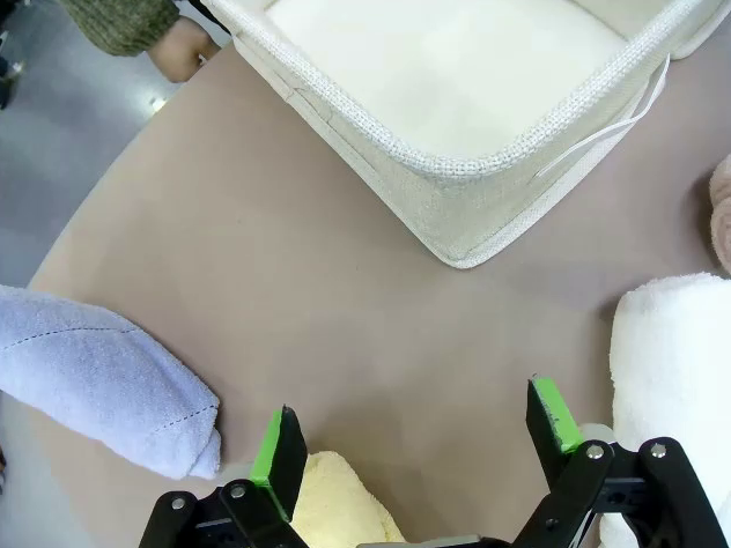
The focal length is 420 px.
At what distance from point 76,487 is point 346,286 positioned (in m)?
0.338

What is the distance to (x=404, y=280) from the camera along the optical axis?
0.826 ft

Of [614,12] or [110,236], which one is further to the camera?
[110,236]

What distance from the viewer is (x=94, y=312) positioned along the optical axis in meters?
0.244

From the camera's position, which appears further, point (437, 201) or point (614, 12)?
point (614, 12)

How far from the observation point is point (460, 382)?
0.237 meters

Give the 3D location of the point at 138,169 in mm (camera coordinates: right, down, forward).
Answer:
(-195, -90, 317)

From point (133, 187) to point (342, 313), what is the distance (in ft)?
0.709

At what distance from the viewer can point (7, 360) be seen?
180 mm

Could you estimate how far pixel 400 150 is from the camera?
0.377 ft

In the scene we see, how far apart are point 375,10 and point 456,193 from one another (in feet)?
0.743

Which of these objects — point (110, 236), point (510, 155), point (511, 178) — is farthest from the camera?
point (110, 236)

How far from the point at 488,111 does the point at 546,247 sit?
9.4 cm

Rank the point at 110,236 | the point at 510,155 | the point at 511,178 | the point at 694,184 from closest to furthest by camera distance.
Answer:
the point at 510,155, the point at 511,178, the point at 694,184, the point at 110,236

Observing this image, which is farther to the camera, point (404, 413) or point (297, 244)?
point (297, 244)

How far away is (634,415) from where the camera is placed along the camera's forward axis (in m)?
0.158

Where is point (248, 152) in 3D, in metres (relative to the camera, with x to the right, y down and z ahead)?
(-0.085, -0.089, 0.289)

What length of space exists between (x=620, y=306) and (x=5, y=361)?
348 millimetres

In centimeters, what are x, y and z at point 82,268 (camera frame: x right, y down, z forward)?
(-25.7, -0.5, 32.2)

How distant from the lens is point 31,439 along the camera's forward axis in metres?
0.325

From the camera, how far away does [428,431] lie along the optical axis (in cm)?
23.8

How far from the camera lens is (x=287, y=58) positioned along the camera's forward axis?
13.0 cm

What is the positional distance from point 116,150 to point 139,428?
1657mm
